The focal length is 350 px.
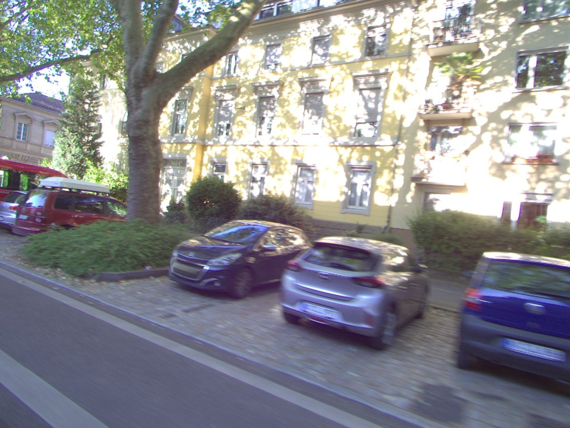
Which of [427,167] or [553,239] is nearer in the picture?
[553,239]

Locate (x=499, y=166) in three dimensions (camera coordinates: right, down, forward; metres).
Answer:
(8.79, -1.86, 14.27)

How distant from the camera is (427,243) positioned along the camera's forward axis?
12.2 meters

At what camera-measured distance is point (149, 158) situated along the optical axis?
921 centimetres

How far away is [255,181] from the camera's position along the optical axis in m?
21.0

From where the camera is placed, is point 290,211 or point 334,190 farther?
point 334,190

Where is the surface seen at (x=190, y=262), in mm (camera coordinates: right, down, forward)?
(-1791, 895, 6724)

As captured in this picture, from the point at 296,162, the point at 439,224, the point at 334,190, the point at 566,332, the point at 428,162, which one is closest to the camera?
the point at 566,332

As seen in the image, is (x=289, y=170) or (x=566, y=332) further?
(x=289, y=170)

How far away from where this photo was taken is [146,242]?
27.5ft

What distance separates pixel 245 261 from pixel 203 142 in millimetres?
17632

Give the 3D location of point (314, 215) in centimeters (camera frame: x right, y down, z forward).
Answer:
(156, 7, 1855)

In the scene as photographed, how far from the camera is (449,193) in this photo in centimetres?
1531

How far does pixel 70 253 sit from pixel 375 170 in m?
13.2

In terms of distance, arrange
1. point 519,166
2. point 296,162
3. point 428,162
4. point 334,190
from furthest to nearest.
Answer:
point 296,162 → point 334,190 → point 428,162 → point 519,166

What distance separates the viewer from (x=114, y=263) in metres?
7.36

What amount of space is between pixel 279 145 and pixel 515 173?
1146 cm

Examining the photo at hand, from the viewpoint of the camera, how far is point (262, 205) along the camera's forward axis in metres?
16.9

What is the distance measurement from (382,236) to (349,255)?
8.75m

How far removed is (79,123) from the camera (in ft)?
78.8

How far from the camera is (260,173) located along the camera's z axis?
2403cm

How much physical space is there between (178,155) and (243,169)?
16.6ft

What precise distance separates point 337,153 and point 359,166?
146 cm
